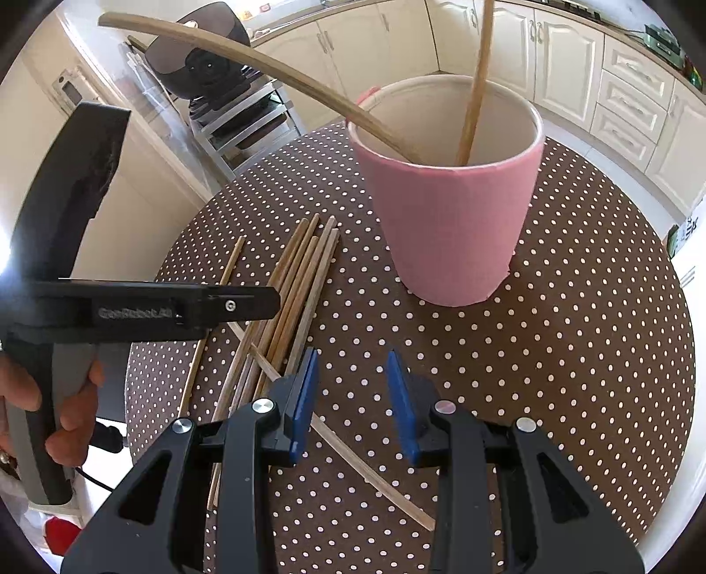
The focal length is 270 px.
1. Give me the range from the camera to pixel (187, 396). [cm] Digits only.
18
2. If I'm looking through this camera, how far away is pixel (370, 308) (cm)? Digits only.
17
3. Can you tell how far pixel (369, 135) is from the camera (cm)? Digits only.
10
